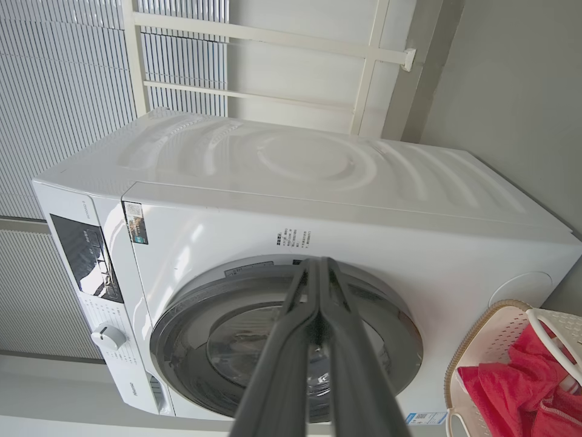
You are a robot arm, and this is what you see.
- point-to-point distance the washing machine @ (346,199)–the red clothes @ (510,388): 14.0 inches.
- viewer distance to the washing machine @ (346,199): 18.0 inches.
- depth order the point at (153,402) vs the red clothes @ (510,388) - farther: The point at (153,402).
- distance from camera to the point at (85,102): 47.7 inches.
